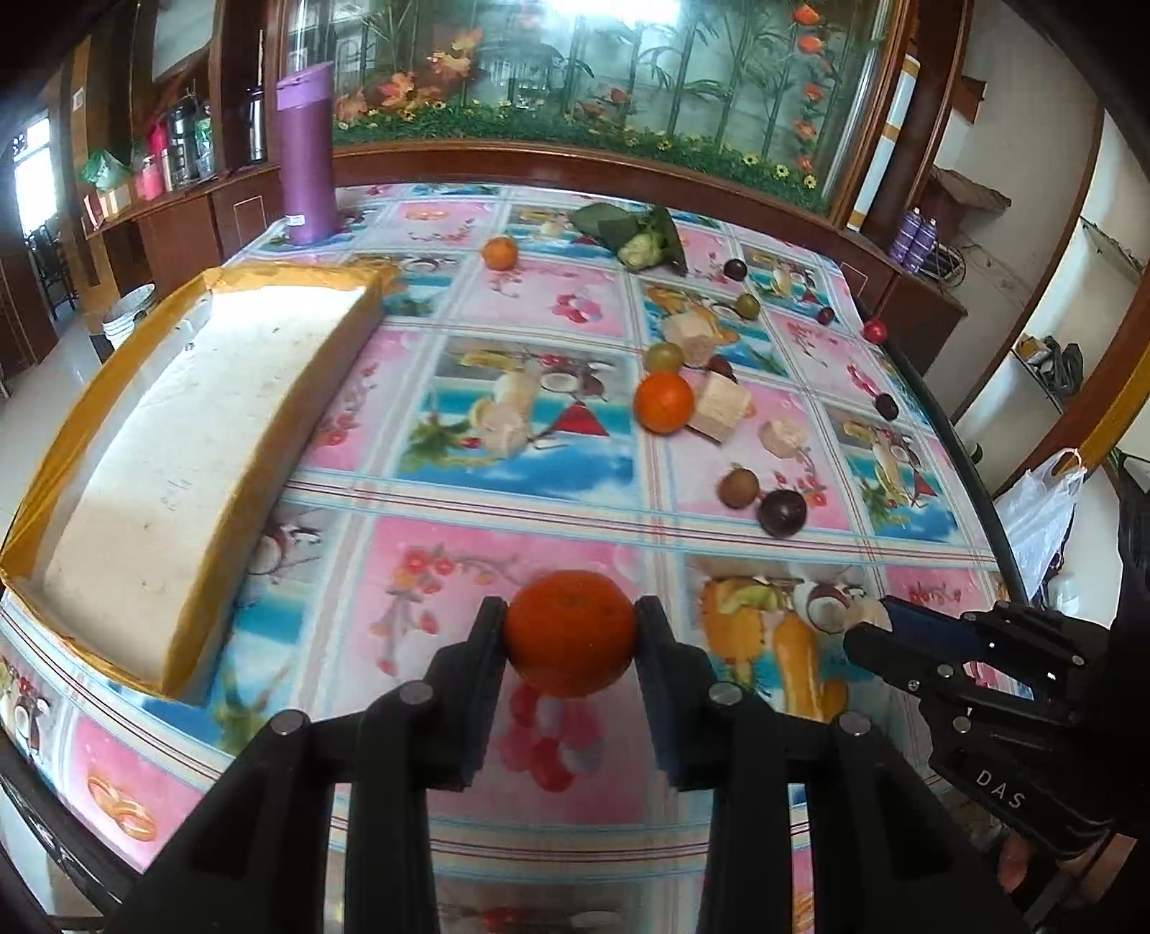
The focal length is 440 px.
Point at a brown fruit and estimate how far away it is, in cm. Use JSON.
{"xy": [738, 486], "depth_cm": 21.6}
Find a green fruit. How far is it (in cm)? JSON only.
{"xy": [663, 357], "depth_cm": 27.3}
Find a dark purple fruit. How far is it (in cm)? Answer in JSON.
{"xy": [783, 512], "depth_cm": 20.9}
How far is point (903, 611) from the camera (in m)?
0.147
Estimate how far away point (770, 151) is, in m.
0.931
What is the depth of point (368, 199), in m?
0.446
